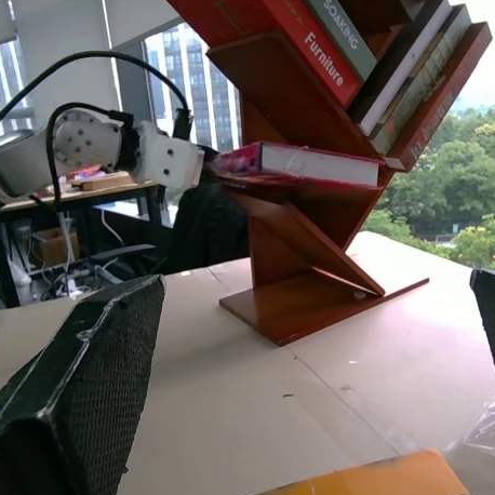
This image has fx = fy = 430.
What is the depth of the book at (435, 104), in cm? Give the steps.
True size ≈ 19.0 cm
Edge pixels: (395, 169), (486, 23)
Size in the image = √((486 - 395)² + (169 - 23)²) = 172 px
Depth = focal length · true size / size in the image = 430 · 19.0 / 172 = 47.5 cm
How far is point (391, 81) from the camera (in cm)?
46.1
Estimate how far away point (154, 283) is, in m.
0.10
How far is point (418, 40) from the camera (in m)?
0.46
